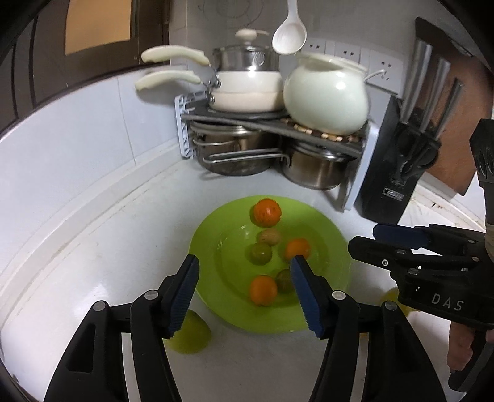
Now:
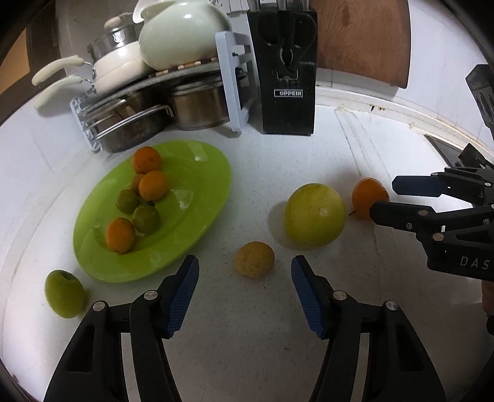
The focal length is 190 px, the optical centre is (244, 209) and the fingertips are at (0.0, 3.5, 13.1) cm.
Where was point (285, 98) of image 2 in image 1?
[389, 197]
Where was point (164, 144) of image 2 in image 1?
[285, 197]
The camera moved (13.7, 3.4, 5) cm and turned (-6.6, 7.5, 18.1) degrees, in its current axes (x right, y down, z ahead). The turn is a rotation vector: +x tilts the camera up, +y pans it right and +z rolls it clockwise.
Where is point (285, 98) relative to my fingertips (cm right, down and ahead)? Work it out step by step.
In image 1: (389, 197)
Lens distortion: too large to triangulate
Depth by eye ≈ 23.6 cm
Right of the camera ≈ 5.9 cm
Down from the camera ≈ -16.0 cm
Offset = (right, down, depth) - fingertips = (5.9, -16.0, 23.6) - (0.0, 3.5, 13.1) = (5.9, -19.5, 10.5) cm
Between the fingers? no
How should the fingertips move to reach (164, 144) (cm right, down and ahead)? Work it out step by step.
In image 1: (285, 197)
Lens distortion: too large to triangulate
Depth by eye ≈ 26.5 cm
Right of the camera ≈ -12.5 cm
Down from the camera ≈ -10.1 cm
Offset = (right, down, depth) - fingertips = (-12.5, -10.1, 26.5) - (0.0, 3.5, 13.1) = (-12.5, -13.6, 13.4) cm
Between the fingers? no
